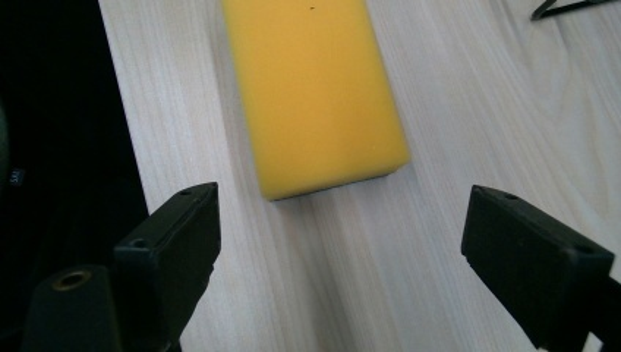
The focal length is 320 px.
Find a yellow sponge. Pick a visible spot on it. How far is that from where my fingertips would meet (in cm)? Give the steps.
Where the fingertips would meet: at (335, 194), depth ≈ 11.2 cm
Yellow sponge: at (328, 140), depth ≈ 14.2 cm
Forward = object depth − fingertip depth = 14.2 − 11.2 = 3.0 cm
Right of the fingertips ≈ 0.0 cm
Down from the fingertips ≈ -2.2 cm
Straight-line distance = √(forward² + right² + down²) = √(3.0² + 0.0² + (-2.2)²) = 3.7 cm
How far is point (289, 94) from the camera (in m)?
0.14
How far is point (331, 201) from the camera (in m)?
0.17
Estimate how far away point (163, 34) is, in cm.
18.2
